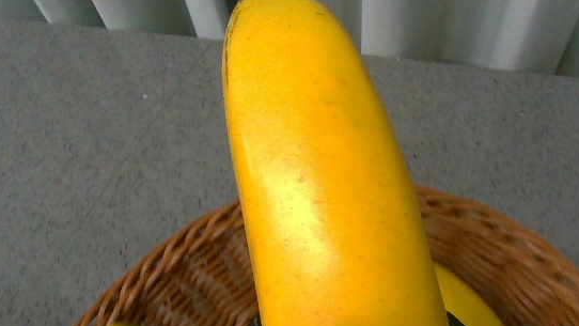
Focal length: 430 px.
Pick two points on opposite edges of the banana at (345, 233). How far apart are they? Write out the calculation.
Real size ≈ 3.4 cm
Edge pixels: (248, 247), (422, 223)
Size in the image = √((422 - 248)² + (247 - 223)²) = 176 px
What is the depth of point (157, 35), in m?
0.437
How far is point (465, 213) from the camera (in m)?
0.201
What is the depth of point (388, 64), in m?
0.376
